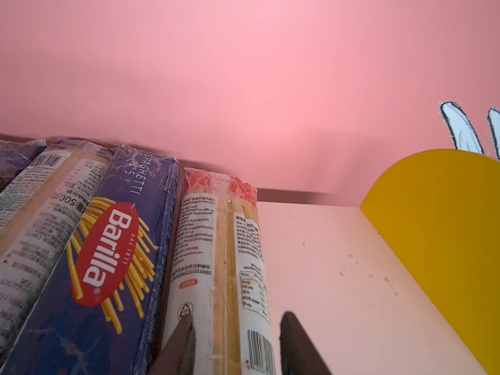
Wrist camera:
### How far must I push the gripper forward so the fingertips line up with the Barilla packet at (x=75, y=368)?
Roughly 0.3 inches.

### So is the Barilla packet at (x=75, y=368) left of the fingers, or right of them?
Left.

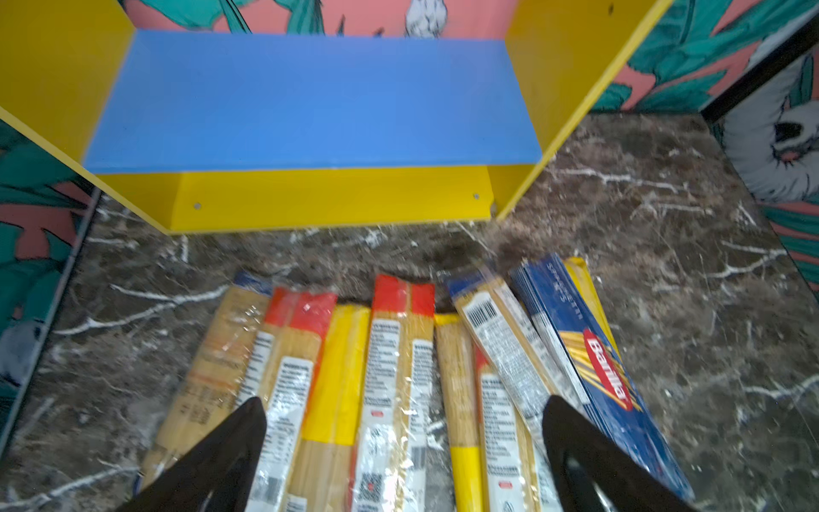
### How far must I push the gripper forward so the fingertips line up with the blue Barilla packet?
Roughly 7.9 inches.

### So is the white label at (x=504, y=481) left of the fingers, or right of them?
Right.

